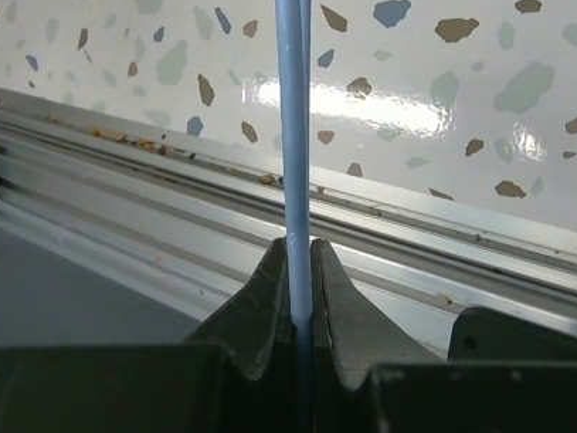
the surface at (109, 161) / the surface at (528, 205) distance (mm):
289
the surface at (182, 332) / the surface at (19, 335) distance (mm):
235
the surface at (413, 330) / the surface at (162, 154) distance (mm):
196
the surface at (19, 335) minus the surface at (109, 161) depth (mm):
144
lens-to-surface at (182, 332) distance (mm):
408
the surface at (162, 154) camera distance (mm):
372
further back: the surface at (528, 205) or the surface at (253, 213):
surface at (253, 213)
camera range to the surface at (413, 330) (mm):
298
